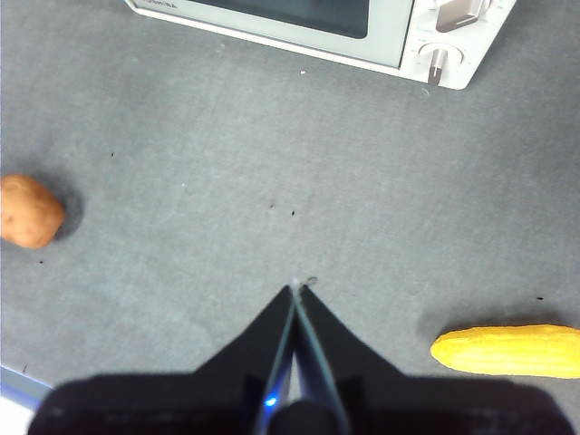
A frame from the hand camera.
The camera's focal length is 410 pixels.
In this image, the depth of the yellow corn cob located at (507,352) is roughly 349 mm.
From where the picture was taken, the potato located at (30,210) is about 411 mm away.
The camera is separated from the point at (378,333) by 403 mm.
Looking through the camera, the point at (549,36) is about 423 mm away.
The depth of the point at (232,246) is 433 mm.
